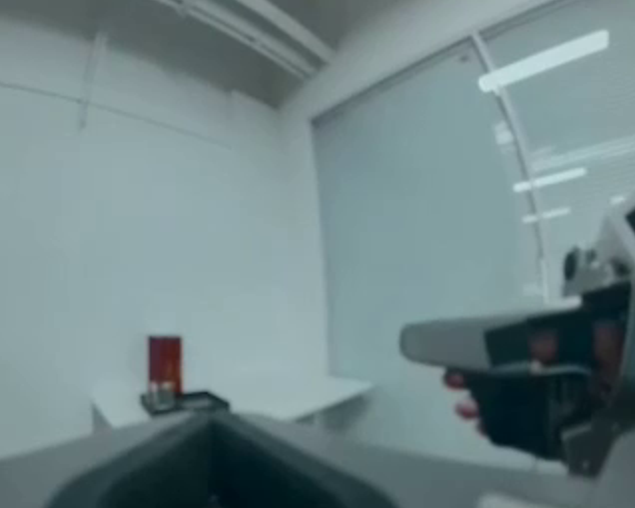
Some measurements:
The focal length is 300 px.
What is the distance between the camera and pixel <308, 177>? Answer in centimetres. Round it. 197 cm
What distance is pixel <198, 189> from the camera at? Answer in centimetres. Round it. 151 cm
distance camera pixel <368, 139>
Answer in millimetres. 1751 mm
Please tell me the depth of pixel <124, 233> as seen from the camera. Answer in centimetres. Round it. 114 cm
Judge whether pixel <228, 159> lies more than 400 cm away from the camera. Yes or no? No
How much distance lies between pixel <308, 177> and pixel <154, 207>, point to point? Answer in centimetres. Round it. 102 cm
